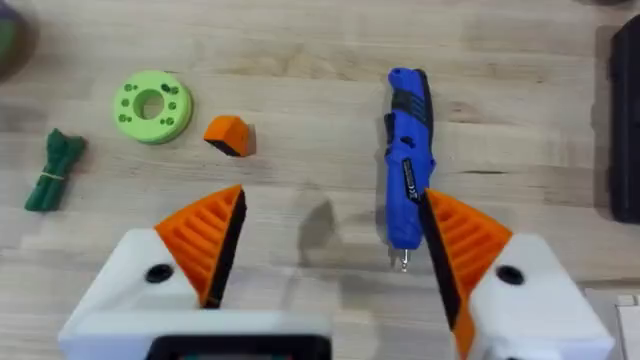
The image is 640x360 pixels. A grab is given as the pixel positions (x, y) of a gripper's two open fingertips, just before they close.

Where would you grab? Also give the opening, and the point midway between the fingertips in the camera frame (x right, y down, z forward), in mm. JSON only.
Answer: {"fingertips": [[157, 108], [182, 74]], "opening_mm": 52, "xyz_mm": [-191, -103, 452]}

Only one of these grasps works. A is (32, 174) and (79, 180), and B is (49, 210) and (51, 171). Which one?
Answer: A

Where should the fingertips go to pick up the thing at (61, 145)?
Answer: [[37, 170], [77, 177]]

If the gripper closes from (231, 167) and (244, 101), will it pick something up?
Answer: Yes

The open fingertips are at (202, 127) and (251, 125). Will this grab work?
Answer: Yes

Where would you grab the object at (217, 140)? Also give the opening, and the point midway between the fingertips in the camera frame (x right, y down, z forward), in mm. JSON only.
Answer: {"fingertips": [[199, 125], [254, 142]], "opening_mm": 65, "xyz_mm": [-107, -45, 402]}

